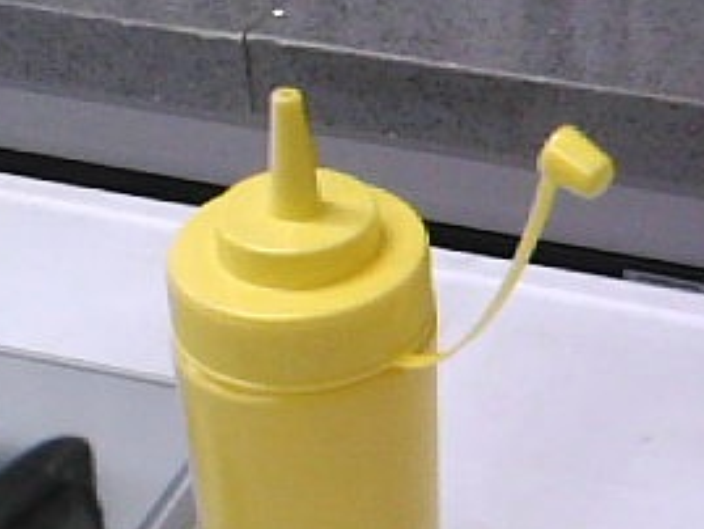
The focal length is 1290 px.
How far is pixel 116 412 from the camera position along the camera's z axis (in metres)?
0.46

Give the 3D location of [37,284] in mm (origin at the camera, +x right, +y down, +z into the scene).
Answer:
(-136, 8, 596)

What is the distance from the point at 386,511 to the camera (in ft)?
1.04

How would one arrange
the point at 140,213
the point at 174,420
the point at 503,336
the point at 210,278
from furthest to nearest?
1. the point at 140,213
2. the point at 503,336
3. the point at 174,420
4. the point at 210,278

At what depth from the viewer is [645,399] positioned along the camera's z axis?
0.50 metres

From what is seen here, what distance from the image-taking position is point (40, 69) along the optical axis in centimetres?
62.5

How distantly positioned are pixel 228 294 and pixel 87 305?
0.30 metres

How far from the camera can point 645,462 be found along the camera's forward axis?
47.3cm

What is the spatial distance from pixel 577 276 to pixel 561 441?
11.0cm

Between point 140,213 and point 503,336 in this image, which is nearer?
point 503,336

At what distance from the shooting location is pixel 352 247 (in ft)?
0.97

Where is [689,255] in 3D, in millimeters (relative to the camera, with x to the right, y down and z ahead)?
(150, -3, 561)

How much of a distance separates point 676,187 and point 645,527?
0.16m

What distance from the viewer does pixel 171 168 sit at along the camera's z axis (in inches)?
25.45

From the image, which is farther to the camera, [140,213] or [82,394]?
[140,213]

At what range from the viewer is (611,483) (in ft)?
1.53

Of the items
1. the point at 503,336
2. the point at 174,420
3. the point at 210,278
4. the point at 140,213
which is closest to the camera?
the point at 210,278

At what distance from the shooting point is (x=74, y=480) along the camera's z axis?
0.362 ft

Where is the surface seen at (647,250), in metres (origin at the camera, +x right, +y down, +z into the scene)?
(0.132, -0.006, 0.567)

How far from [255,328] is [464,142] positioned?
287 mm

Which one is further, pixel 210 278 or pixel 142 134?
pixel 142 134

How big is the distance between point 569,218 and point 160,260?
186mm

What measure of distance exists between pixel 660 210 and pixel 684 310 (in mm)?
45
